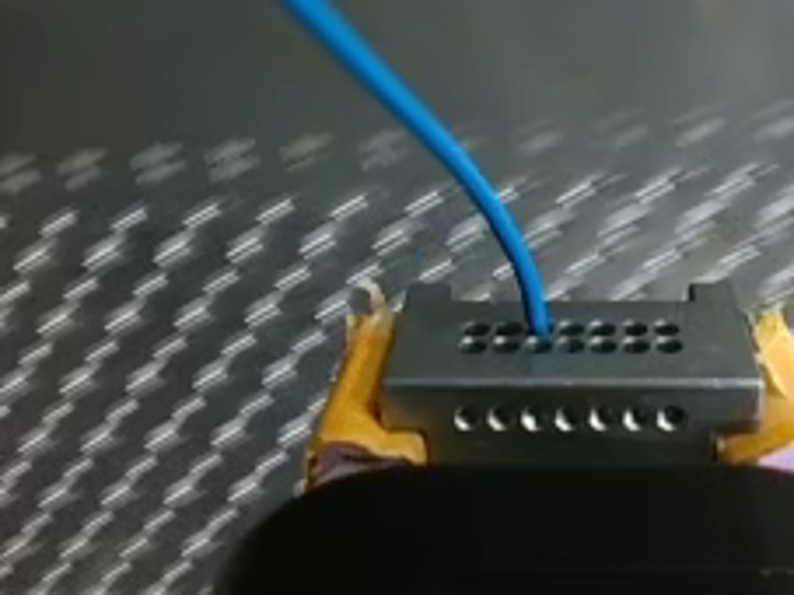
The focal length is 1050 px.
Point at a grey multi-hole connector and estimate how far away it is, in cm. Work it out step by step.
Pixel: (617, 390)
Endpoints: (386, 372), (760, 372)
Span in the image = 760 − 386 = 374 px
Real span ≈ 4.4 cm
Distance from the camera = focal length × real span / span in the image = 1050 × 4.4 / 374 = 12.4 cm
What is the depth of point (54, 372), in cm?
30.2
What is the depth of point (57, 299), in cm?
29.2
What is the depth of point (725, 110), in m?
0.256
